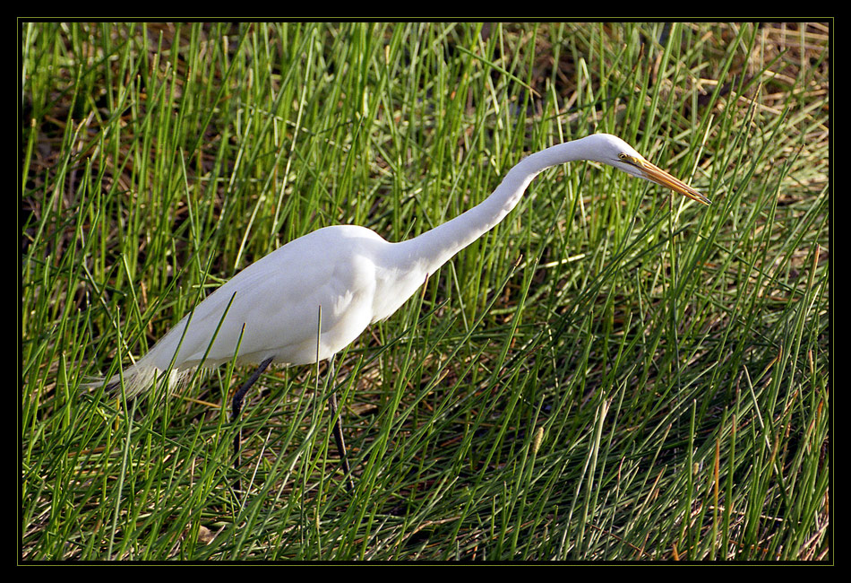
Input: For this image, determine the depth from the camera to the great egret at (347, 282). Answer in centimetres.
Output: Roughly 173.2 centimetres from the viewpoint.
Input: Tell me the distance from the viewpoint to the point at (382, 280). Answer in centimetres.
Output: Maybe 176.1 centimetres.
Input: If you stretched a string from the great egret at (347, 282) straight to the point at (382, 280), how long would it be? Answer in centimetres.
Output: That's roughly 5.7 centimetres.
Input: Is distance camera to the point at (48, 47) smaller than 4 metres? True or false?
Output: true
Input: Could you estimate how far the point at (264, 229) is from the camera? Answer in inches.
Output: About 81.3 inches from the camera.
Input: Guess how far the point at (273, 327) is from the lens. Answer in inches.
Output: The depth is 69.1 inches.
